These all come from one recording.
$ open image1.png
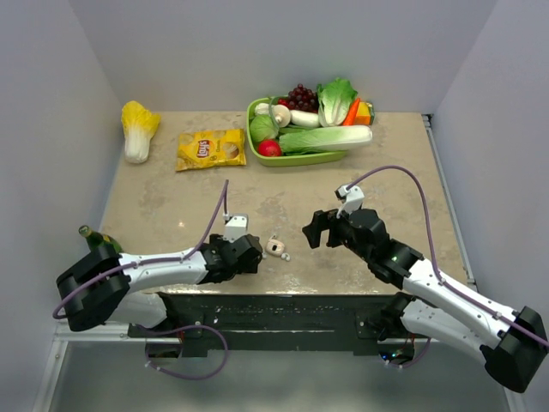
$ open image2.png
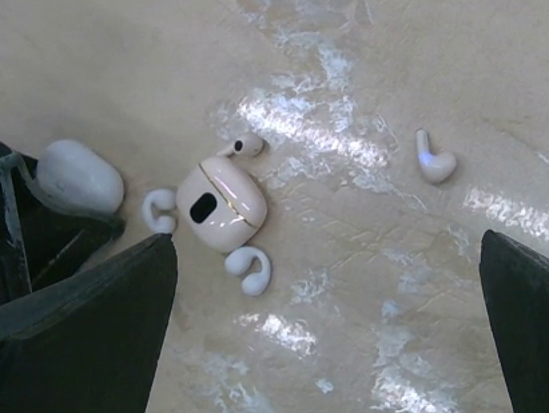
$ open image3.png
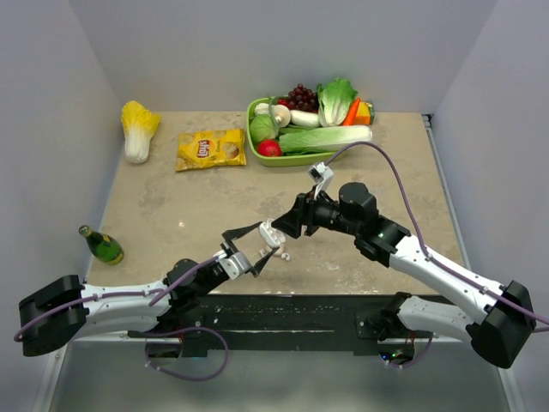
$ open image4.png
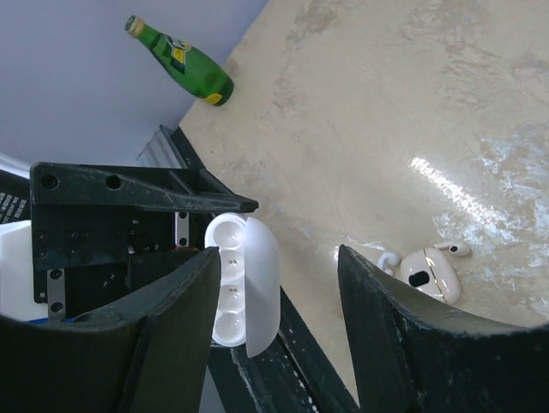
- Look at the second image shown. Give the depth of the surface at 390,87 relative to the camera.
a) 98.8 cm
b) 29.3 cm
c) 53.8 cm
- b
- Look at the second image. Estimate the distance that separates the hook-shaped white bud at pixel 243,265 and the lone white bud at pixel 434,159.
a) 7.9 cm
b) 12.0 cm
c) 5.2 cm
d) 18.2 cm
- b
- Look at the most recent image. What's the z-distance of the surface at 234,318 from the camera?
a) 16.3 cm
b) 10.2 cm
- a
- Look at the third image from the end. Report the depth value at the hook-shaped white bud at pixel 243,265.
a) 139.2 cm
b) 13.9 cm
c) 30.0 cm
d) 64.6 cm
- c
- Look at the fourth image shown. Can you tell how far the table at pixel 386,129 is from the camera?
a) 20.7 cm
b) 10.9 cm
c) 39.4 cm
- c
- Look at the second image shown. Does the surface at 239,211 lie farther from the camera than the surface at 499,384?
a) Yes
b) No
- a
